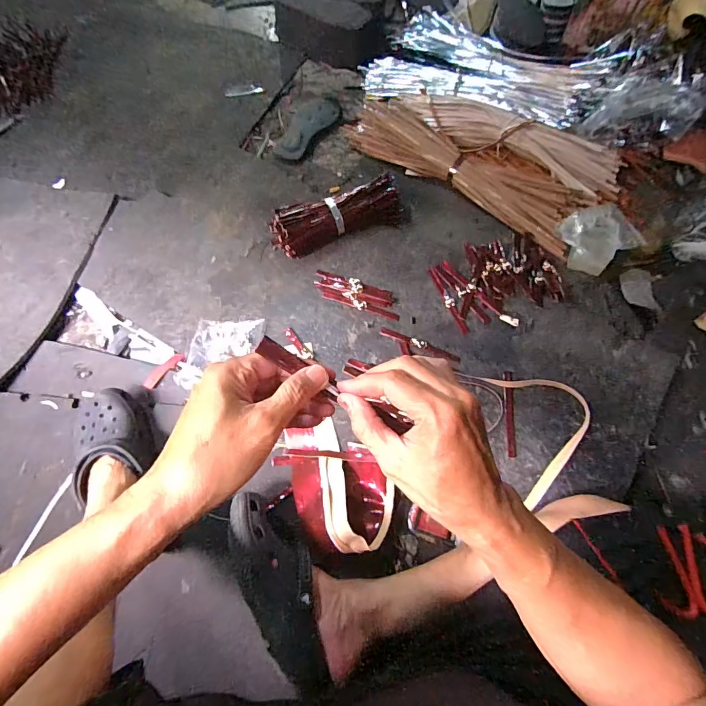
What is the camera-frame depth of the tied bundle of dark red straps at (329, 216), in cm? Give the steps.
Edge pixels: (272, 238), (400, 197)
Actual size across the line of sight ≈ 26.0 cm
Size in the image = √((400 − 272)² + (238 − 197)²) = 134 px
Focal length ≈ 400 px
Distance from the camera = focal length × actual size / size in the image = 400 × 26.0 / 134 = 77.6 cm
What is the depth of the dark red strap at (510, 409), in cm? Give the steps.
Edge pixels: (508, 371), (511, 458)
Actual size across the line of sight ≈ 14.0 cm
Size in the image = √((511 − 508)² + (458 − 371)²) = 87 px
Distance from the camera = focal length × actual size / size in the image = 400 × 14.0 / 87 = 64.4 cm
